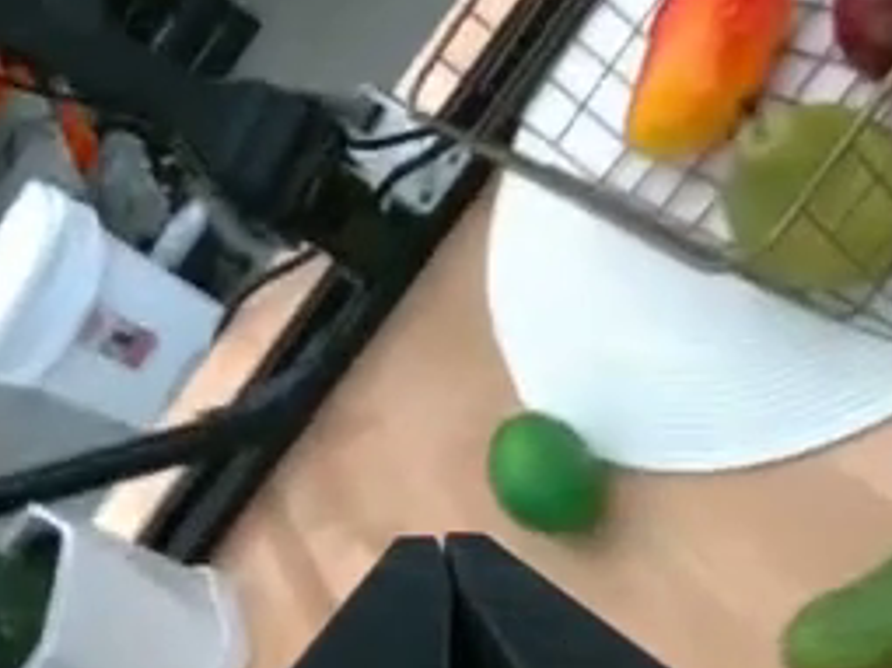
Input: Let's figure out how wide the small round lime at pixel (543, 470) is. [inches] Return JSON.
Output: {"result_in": 2.1}
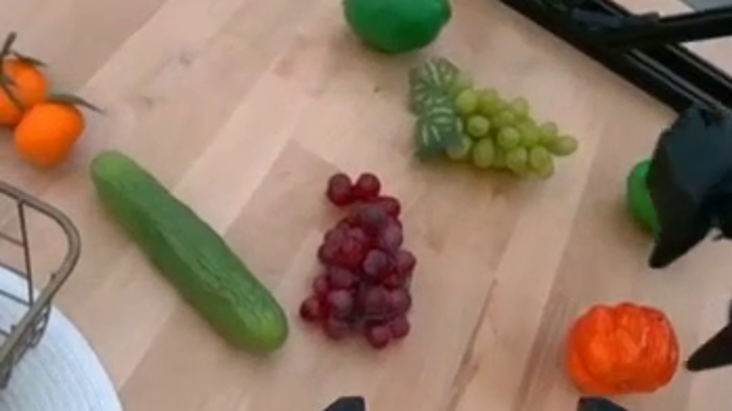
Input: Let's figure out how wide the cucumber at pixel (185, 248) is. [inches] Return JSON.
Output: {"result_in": 1.7}
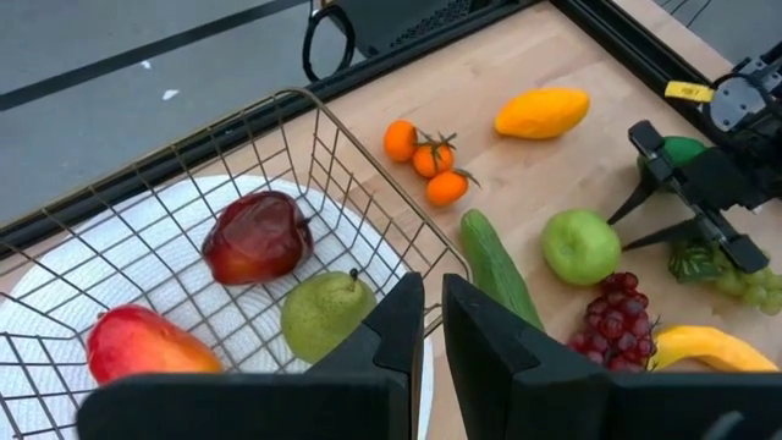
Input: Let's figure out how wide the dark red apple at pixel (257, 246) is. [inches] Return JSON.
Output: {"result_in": 3.4}
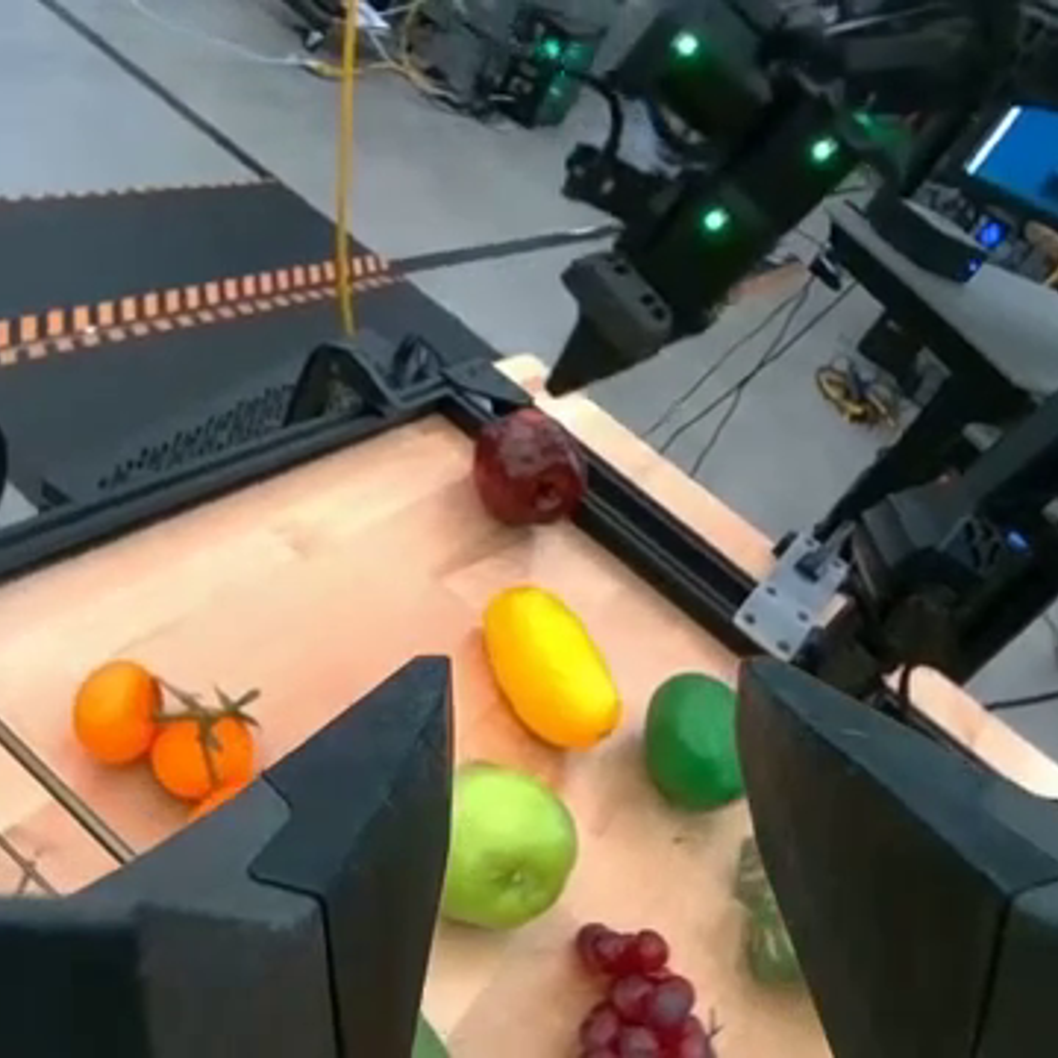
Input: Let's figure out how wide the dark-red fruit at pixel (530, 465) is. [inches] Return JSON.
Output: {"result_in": 3.1}
